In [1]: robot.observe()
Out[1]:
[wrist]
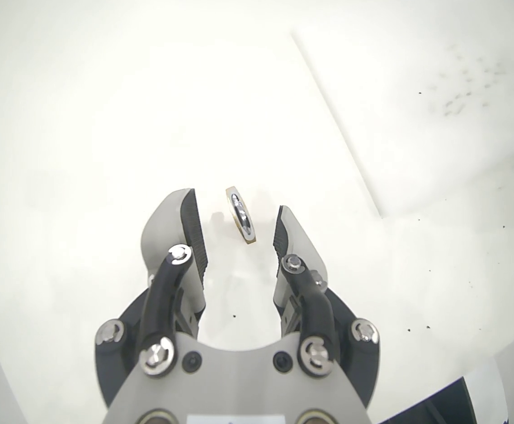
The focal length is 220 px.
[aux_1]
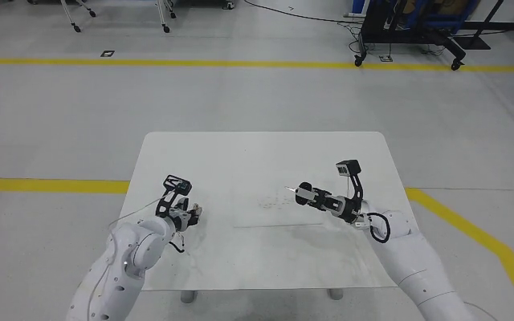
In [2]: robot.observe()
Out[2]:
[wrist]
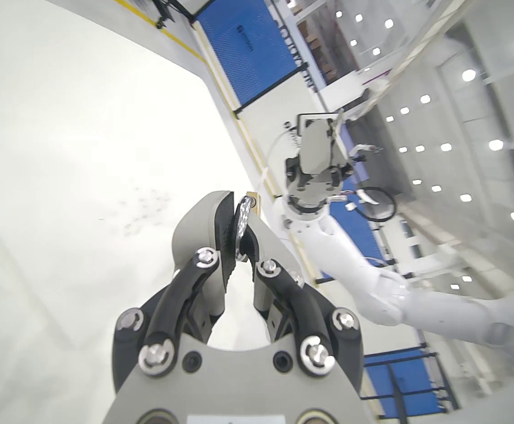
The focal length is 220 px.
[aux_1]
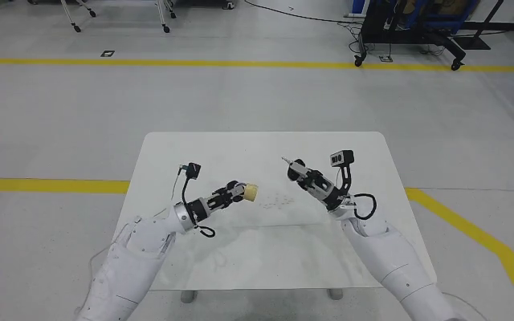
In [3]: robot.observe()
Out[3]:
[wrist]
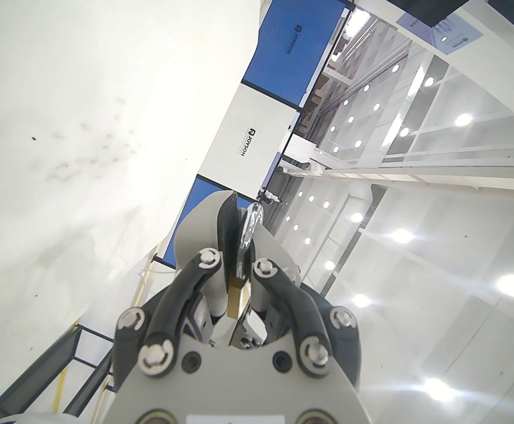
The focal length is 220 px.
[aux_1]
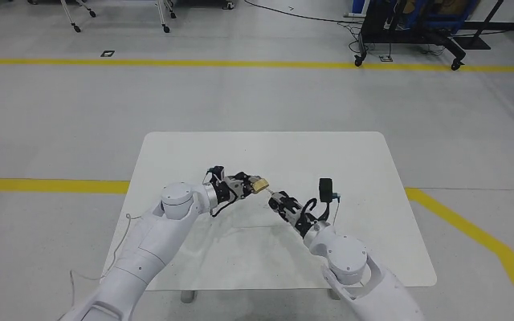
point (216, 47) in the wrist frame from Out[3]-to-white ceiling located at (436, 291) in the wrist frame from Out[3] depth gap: 144.8 inches.
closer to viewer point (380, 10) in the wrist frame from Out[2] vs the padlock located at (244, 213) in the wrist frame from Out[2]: The padlock located at (244, 213) in the wrist frame from Out[2].
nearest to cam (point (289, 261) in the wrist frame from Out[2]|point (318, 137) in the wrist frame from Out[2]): Point (289, 261) in the wrist frame from Out[2].
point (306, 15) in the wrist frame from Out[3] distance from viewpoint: 98.1 inches.
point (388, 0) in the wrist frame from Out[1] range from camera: 8.4 inches.
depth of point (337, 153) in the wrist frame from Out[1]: 7.9 inches.
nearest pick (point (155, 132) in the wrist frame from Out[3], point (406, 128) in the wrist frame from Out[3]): Point (155, 132) in the wrist frame from Out[3].
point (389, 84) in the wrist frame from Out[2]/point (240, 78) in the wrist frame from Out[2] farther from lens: Point (389, 84) in the wrist frame from Out[2].
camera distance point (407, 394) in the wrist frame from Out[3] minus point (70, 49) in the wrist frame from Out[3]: 145.9 inches.
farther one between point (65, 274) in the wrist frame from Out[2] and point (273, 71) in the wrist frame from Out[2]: Point (273, 71) in the wrist frame from Out[2].
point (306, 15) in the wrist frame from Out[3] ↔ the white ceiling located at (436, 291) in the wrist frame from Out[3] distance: 191.1 inches.
